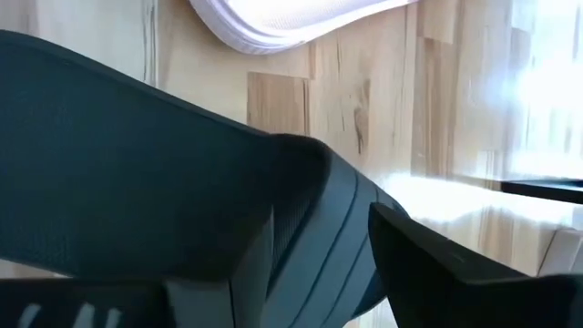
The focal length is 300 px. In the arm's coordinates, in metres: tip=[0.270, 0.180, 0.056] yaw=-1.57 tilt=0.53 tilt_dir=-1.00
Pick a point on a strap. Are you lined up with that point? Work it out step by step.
Strap: pixel (310, 227)
Where the gripper would land: (293, 200)
Error right in the image ≈ 0.004 m
Error up in the image ≈ -0.010 m
Image right, in the arm's axes = (cos(yaw), sin(yaw)) = (cos(-1.57), sin(-1.57)) = (0.001, -1.000)
Image up, in the arm's axes = (-sin(yaw), cos(yaw)) = (1.000, 0.001)
Move = error right * image right + error up * image up = 0.004 * (0.001, -1.000) + (-0.010) * (1.000, 0.001) = (-0.010, -0.004) m
Target = tip + move = (0.270, 0.180) + (-0.010, -0.004) = (0.260, 0.176) m
Distance to move = sqrt((-0.010)^2 + (-0.004)^2) = 0.011 m
Lined up (within 0.02 m)? 0.011 < 0.02, so yes
